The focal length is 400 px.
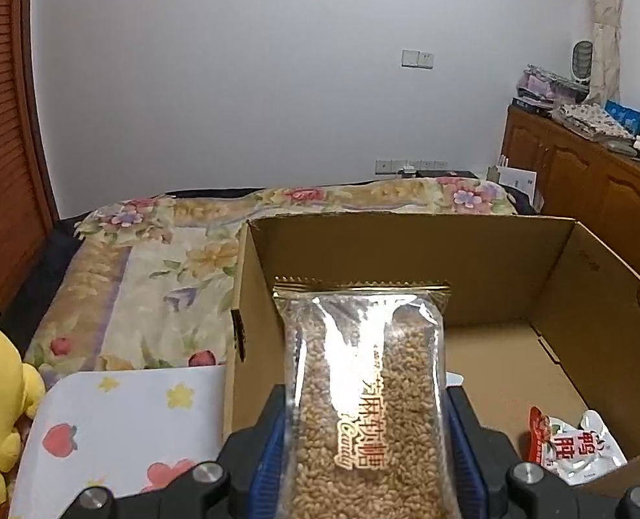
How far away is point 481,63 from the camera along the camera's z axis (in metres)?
1.820

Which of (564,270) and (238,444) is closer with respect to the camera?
(238,444)

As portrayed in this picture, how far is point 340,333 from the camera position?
0.125 m

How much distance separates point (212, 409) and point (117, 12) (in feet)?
6.298

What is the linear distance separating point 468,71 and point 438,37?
0.255m

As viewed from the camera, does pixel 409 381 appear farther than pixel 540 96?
No

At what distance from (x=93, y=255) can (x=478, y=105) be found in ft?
6.429

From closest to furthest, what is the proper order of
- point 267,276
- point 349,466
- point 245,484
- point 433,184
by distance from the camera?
point 245,484 → point 349,466 → point 267,276 → point 433,184

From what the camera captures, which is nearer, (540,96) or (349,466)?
(349,466)

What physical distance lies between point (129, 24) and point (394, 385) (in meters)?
2.003

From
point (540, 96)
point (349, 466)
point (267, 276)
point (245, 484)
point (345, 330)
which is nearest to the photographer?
point (245, 484)

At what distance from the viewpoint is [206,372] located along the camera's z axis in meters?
0.327

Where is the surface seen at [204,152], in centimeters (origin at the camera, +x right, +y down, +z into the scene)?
(-58.6, -53.7, 190.0)

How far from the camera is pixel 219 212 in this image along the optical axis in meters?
1.186

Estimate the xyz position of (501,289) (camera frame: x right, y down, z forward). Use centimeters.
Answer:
(17.4, 2.7, 35.6)

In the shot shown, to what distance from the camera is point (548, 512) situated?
0.056m

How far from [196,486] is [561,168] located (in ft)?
6.514

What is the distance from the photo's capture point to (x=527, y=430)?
0.267 meters

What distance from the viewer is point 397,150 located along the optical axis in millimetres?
2058

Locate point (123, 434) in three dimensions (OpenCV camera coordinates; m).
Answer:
(-0.160, 0.133, 0.268)

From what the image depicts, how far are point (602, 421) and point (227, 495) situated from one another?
0.317 m

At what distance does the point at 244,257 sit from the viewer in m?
0.257

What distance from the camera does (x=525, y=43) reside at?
5.760 feet
